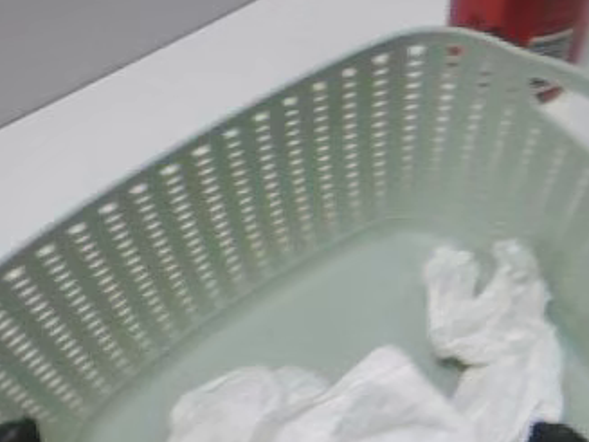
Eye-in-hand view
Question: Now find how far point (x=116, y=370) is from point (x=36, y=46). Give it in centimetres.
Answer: approximately 22.1 centimeters

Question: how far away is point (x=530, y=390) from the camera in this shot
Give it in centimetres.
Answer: approximately 33.1 centimeters

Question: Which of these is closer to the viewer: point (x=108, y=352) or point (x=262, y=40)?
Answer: point (x=108, y=352)

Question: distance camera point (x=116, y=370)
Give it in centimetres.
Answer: approximately 34.3 centimeters

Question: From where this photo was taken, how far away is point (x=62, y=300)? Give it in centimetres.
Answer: approximately 32.1 centimeters

